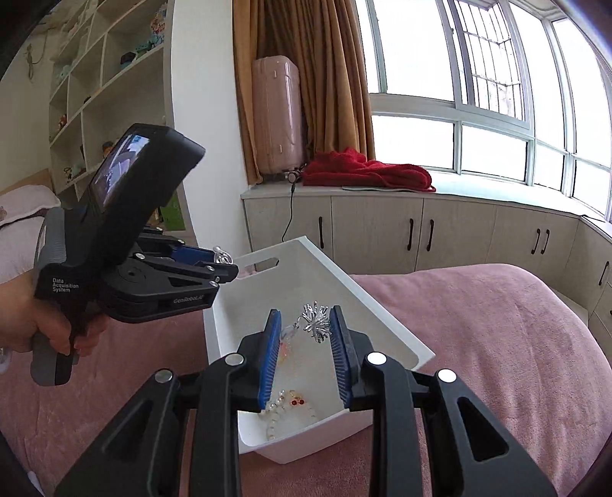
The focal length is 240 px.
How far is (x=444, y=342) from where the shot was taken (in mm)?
269

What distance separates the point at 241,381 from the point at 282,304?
0.336 metres

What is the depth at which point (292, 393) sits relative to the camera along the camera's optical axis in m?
0.252

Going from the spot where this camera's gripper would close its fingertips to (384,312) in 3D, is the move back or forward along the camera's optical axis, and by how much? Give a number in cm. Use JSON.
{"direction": "forward", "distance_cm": 9.5}

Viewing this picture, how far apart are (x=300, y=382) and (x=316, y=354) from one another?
0.050 meters

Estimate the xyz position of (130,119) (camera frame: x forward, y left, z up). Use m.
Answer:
(0.611, 0.685, 0.526)

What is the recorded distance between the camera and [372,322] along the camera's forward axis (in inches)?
9.05

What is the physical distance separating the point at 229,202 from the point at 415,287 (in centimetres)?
69.4

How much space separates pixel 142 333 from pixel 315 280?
34.6cm

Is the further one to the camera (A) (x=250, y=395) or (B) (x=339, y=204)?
(B) (x=339, y=204)

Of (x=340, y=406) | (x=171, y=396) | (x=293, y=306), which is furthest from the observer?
(x=293, y=306)

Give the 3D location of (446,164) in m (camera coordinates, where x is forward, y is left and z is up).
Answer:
(1.233, -0.899, 0.576)

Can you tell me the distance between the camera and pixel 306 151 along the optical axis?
3.713ft

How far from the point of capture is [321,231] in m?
0.917

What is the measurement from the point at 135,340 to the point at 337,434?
0.387 m

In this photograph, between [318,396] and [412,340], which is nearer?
[412,340]

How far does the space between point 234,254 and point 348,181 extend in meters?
0.520

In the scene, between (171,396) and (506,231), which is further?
(506,231)

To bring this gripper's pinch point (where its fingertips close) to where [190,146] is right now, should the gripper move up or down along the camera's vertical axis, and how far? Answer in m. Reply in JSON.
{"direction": "up", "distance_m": 0.091}

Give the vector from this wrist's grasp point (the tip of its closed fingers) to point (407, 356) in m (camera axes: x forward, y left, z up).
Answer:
(0.052, -0.090, -0.054)

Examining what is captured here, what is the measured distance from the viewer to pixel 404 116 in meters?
1.138

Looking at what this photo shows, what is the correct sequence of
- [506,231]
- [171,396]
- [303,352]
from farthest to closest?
[506,231] > [303,352] > [171,396]

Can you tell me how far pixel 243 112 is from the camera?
0.817 meters

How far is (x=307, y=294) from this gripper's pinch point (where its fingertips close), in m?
0.288

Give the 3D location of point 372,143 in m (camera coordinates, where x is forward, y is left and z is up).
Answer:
(1.161, -0.369, 0.608)

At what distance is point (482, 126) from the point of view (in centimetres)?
101.0

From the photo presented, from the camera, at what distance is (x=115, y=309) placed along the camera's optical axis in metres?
0.090
